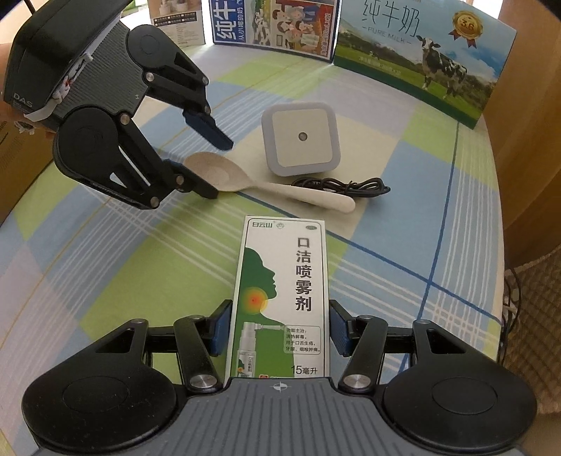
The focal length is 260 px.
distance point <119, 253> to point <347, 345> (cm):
19.0
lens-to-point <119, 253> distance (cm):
19.1
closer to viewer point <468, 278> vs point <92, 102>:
point <92, 102>
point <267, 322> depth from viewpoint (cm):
12.3
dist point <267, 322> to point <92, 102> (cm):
16.3
